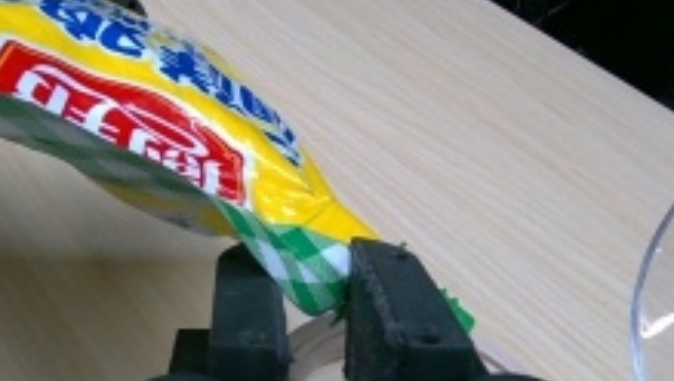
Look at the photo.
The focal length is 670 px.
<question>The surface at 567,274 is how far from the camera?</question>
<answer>356 millimetres.</answer>
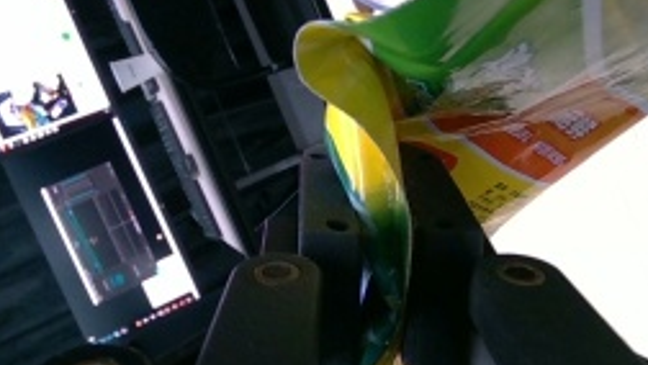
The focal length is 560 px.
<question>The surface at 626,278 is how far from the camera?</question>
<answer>364 millimetres.</answer>
